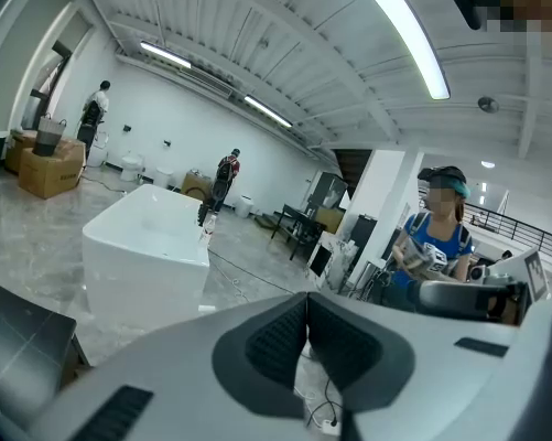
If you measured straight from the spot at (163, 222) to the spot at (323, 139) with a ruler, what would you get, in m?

Roughly 3.967 m in a straight line.

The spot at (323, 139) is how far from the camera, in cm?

Maybe 397.4 cm.

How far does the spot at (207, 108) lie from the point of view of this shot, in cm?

Approximately 374.6 cm.

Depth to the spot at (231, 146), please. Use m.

Approximately 4.319 m.

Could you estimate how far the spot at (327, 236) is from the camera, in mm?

It's 2515 mm away.

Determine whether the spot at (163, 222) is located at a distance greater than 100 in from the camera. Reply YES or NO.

NO

